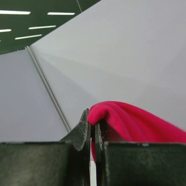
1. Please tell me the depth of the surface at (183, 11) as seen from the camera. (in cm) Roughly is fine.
53 cm
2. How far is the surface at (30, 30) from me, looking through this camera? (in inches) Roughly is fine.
132 in
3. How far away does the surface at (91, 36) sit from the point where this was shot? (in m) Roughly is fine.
0.75 m
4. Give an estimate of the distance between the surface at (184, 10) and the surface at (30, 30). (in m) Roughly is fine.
3.48 m
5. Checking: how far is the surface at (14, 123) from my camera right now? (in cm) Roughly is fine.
85 cm
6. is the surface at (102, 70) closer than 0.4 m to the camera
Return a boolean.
false
